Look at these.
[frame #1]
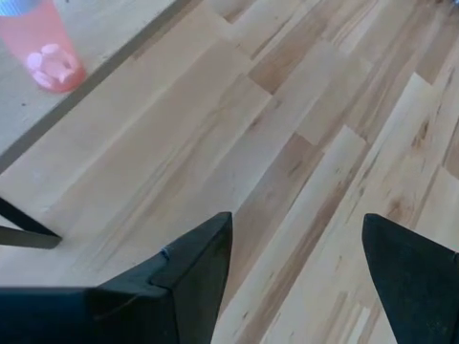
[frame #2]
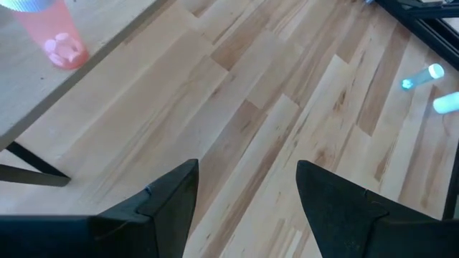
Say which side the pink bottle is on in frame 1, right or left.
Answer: left
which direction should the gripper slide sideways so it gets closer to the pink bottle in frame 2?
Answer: left
